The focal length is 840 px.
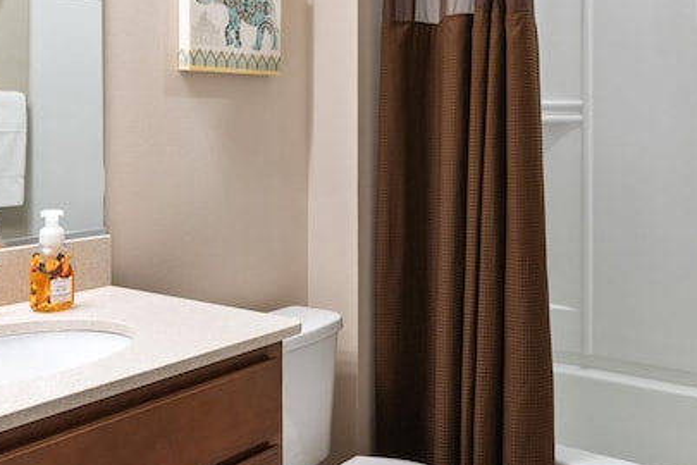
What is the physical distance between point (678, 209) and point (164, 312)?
5.63 ft

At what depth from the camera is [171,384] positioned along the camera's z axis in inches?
50.0

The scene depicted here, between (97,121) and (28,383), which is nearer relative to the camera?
(28,383)

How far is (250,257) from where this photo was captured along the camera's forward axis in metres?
2.15

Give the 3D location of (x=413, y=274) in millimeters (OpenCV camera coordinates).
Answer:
(176, 114, 2256)

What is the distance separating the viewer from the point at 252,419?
1.40 meters

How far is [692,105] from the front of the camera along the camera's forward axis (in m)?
2.54

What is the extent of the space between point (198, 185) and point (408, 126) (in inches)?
22.9

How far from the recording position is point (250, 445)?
1402 millimetres

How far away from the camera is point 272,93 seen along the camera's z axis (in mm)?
2180

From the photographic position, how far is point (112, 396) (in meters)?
1.18

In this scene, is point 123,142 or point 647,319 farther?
point 647,319

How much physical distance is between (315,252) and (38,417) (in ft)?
4.24

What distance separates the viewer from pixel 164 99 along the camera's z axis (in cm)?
191

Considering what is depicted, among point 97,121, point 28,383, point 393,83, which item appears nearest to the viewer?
point 28,383

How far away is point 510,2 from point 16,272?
4.07ft

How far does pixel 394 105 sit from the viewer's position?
218 cm

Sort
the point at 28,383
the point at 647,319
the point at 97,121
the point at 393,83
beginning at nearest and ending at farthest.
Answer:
the point at 28,383 < the point at 97,121 < the point at 393,83 < the point at 647,319

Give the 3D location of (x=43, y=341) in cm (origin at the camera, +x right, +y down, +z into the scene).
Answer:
(-53, 19, 150)

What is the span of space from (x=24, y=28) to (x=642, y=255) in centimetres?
191

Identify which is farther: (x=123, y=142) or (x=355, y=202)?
(x=355, y=202)

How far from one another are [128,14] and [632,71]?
1.59m

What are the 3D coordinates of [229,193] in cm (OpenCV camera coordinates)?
(-29, -9, 208)
